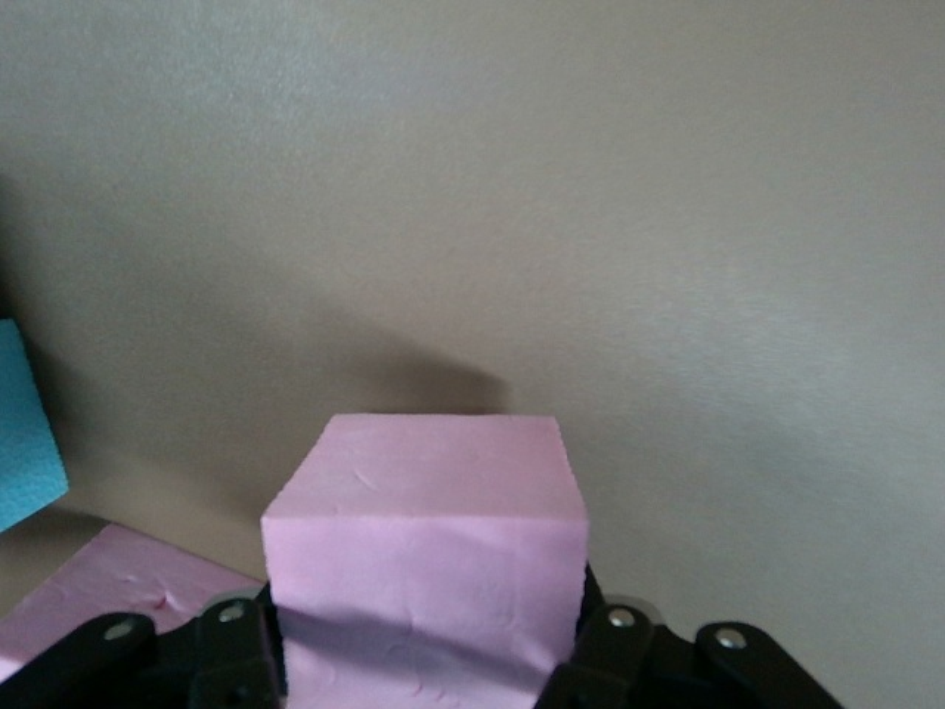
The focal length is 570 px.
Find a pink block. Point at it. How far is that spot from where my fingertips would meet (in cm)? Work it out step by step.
Where the fingertips would meet: at (441, 577), depth ≈ 16.4 cm
Pink block: at (424, 538), depth ≈ 11.3 cm
Ahead = object depth - fingertip depth = 11.3 - 16.4 = -5.1 cm
Right of the fingertips ≈ 0.0 cm
Down from the fingertips ≈ -2.7 cm
Total distance = sqrt(ahead^2 + right^2 + down^2) = sqrt((-5.1)^2 + 0.0^2 + (-2.7)^2) = 5.8 cm
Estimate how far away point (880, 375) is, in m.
0.189
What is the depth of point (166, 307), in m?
0.176
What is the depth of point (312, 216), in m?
0.171
